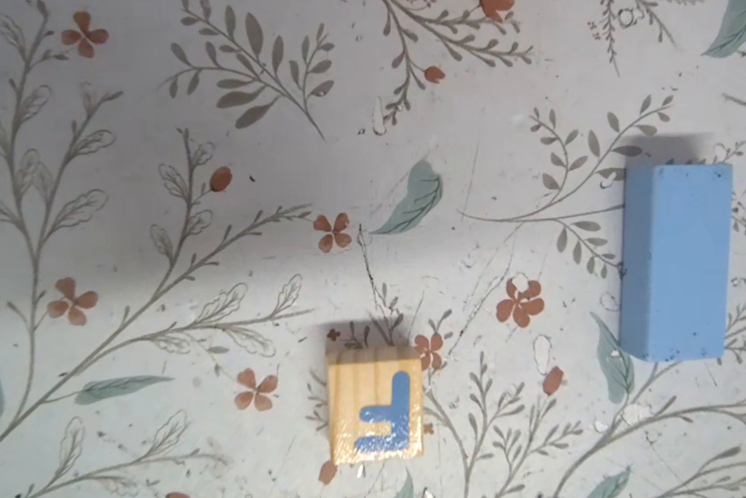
> If the blue block at <676, 217> must end up exactly halfway across the photo, which way does it travel, left or right?
left
> Would the blue block at <676, 217> mostly fit inside a crop of the image's right half?
yes
